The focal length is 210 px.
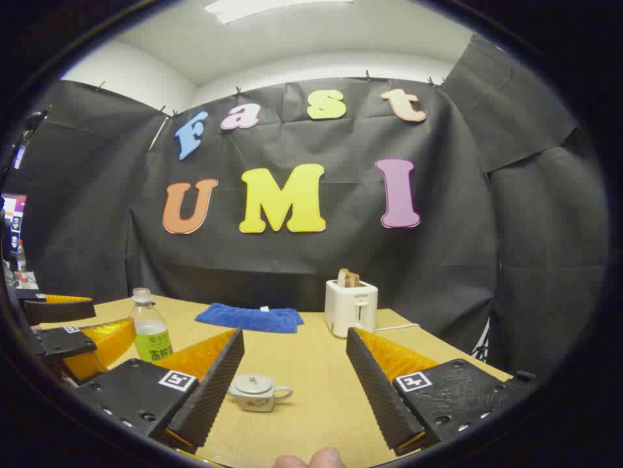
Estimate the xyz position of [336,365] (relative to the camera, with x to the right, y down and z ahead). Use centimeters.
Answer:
(6.2, 32.1, 38.1)

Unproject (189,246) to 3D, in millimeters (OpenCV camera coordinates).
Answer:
(-596, 58, 930)

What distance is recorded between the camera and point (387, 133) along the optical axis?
87.5 centimetres

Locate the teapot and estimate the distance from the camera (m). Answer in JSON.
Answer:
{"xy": [257, 392], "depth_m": 0.198}

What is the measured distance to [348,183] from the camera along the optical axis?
0.856m

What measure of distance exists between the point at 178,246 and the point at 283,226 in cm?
57.8

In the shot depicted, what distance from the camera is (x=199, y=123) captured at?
3.739 feet

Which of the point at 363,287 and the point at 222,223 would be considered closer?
the point at 363,287

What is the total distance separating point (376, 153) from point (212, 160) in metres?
0.844

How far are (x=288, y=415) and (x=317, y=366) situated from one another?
186 mm

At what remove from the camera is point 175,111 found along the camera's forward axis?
126.9cm

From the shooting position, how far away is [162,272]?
944 mm

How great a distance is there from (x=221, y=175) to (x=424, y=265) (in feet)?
3.457

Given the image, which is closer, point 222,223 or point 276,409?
point 276,409

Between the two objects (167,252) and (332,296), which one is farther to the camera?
(167,252)

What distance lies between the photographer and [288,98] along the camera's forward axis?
102.8cm

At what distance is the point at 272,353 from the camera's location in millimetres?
433

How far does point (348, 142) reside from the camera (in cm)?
90.8
